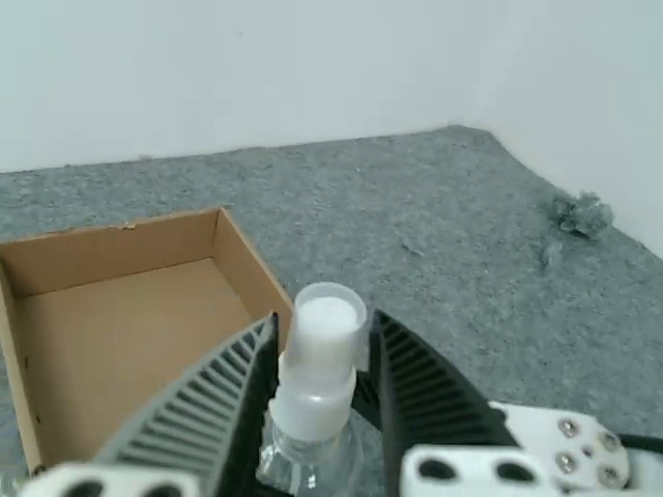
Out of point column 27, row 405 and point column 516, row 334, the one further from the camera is point column 516, row 334.
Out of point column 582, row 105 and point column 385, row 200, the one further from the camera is point column 582, row 105.
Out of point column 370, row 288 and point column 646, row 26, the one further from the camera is point column 646, row 26.
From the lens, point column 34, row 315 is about 31.9 centimeters away.
